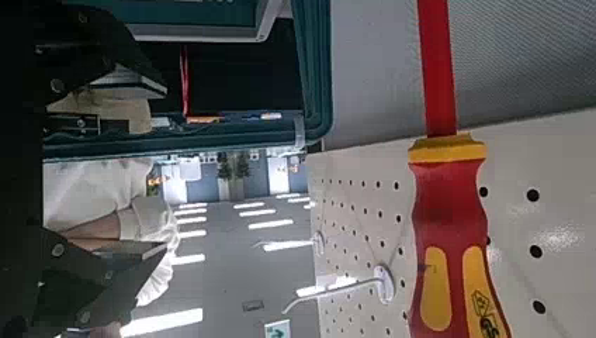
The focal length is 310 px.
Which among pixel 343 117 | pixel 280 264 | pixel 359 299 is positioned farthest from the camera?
pixel 280 264

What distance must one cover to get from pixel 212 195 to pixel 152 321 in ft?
9.274

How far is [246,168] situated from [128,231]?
496.7cm

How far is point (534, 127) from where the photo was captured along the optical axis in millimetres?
152

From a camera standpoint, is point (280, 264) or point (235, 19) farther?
point (280, 264)

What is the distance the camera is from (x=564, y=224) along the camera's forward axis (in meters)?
0.142

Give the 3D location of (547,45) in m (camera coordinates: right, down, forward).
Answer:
(0.135, -0.069, 0.165)

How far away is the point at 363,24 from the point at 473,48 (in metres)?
0.166

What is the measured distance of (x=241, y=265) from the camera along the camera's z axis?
12.549 ft

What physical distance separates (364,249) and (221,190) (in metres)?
5.591

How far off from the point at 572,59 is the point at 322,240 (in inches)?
13.71

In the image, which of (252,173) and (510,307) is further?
(252,173)

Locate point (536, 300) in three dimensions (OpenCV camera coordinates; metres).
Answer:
(0.123, 0.067, 0.157)

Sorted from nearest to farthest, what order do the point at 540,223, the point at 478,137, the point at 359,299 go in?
1. the point at 540,223
2. the point at 478,137
3. the point at 359,299

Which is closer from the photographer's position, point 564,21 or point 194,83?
point 564,21

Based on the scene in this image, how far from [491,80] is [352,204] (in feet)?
0.629

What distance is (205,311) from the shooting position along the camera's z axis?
10.354 feet

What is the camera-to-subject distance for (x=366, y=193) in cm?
31.7

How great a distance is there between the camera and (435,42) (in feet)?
0.326

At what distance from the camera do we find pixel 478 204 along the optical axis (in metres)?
0.096

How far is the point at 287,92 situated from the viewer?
66.24 inches

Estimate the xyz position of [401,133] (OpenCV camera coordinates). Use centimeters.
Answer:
(9.8, -3.8, 29.6)

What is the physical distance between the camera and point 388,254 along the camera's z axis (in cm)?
28.5
